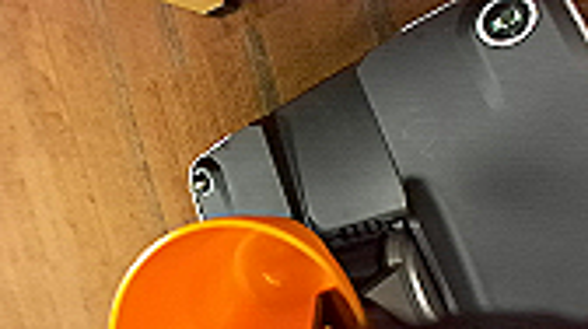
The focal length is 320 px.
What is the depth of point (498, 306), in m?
0.371
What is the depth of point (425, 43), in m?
0.399
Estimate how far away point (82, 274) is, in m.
1.517
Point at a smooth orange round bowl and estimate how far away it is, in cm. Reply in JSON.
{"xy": [239, 271], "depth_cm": 16.8}
